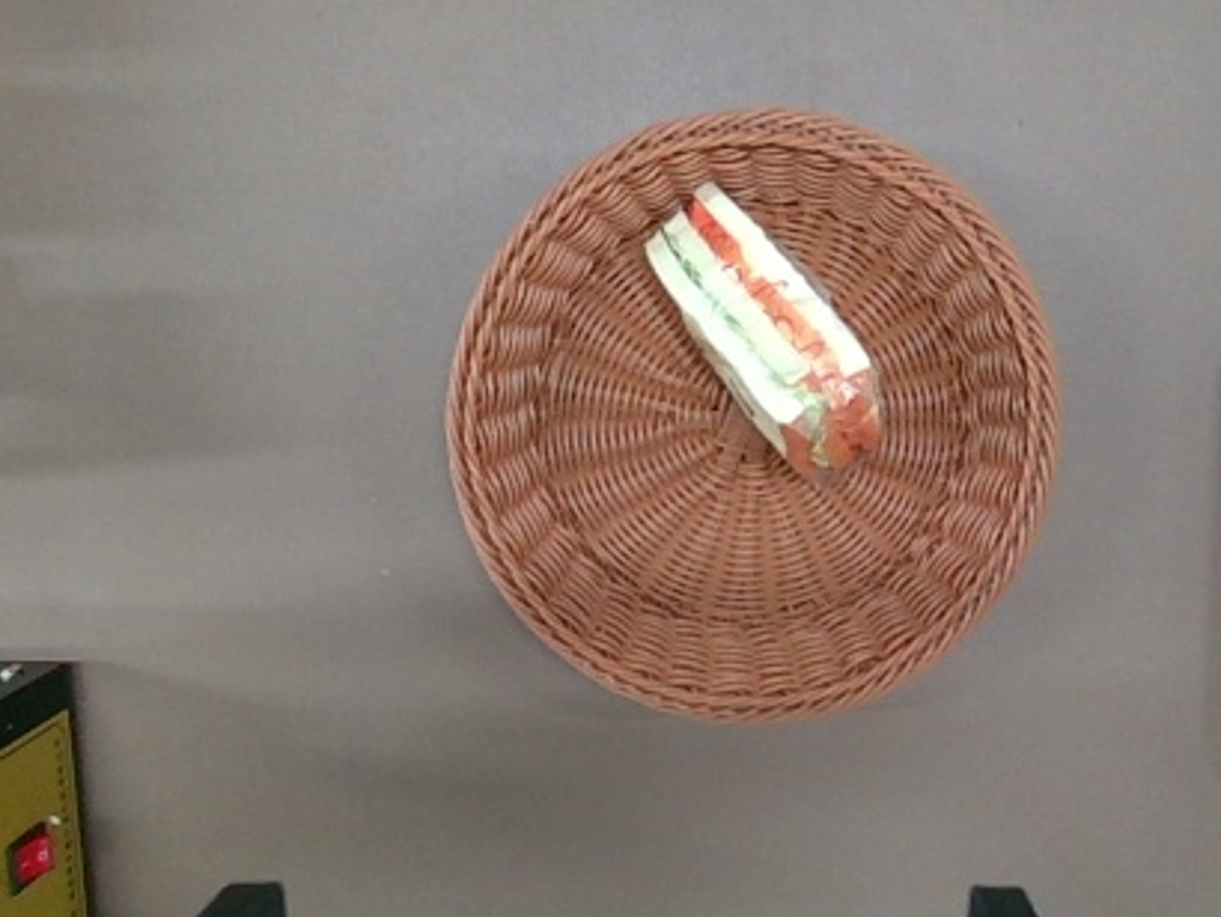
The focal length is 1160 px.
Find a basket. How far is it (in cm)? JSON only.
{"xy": [629, 567], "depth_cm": 60.8}
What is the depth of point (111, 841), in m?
0.641
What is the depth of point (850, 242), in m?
0.582
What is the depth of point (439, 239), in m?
0.591
